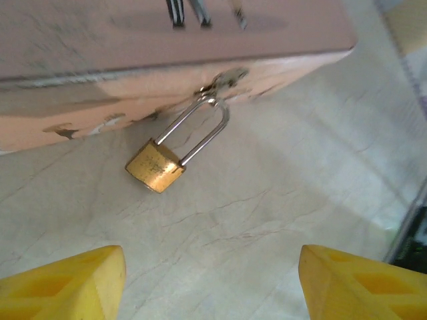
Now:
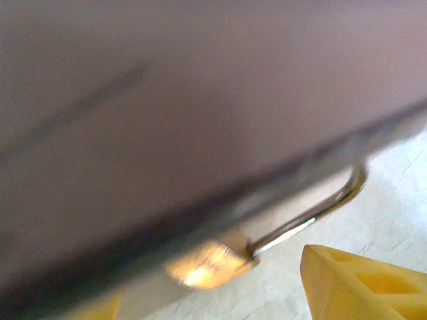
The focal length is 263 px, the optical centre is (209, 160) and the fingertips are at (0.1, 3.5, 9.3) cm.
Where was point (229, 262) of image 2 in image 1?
[168, 166]
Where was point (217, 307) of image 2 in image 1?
[165, 209]
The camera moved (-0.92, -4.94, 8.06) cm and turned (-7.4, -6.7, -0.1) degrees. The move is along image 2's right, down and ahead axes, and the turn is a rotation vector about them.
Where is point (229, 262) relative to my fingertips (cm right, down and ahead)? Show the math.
Same point in image 1: (168, 166)
Lens distortion: small
Corrected for the turn = (168, 166) rotated by (7.4, 6.7, 0.1) degrees = (199, 132)
Disparity in y = 132 - 262 = -130 px
Pixels from centre = 132 - 160 = -28 px
Depth = (focal length · move down - pixels from centre · move ahead) / disparity = (263 · (-4.94) - (-28) · 8.06) / (-130) = (-1299.22 - (-225.68)) / (-130) = -1073.54 / (-130) = 8.3 cm
Right of the camera = (x - centre x) · depth / focal length = (229 - 209) · 8.3 / 263 = 0.6 cm
Down from the camera = (y - centre y) · depth / focal length = (262 - 160) · 8.3 / 263 = 3.2 cm
Offset = (right, down, depth) - fingertips = (0.6, 3.2, 8.3) - (0.1, 3.5, 9.3) = (0.5, -0.3, -1.0) cm
Would closing now pinch that exact spot? yes
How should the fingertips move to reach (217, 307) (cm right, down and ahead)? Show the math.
Same point in image 1: (165, 209)
Lens distortion: small
Corrected for the turn = (165, 209) rotated by (7.4, 6.7, 0.1) degrees = (197, 174)
Disparity in y = 174 - 307 = -133 px
Pixels from centre = 174 - 160 = 14 px
Depth = (focal length · move down - pixels from centre · move ahead) / disparity = (263 · (-4.94) - 14 · 8.06) / (-133) = (-1299.22 - 112.84) / (-133) = -1412.06 / (-133) = 10.6 cm
Right of the camera = (x - centre x) · depth / focal length = (217 - 209) · 10.6 / 263 = 0.3 cm
Down from the camera = (y - centre y) · depth / focal length = (307 - 160) · 10.6 / 263 = 5.9 cm
Offset = (right, down, depth) - fingertips = (0.3, 5.9, 10.6) - (0.1, 3.5, 9.3) = (0.2, 2.4, 1.3) cm
Would closing now pinch that exact spot? no
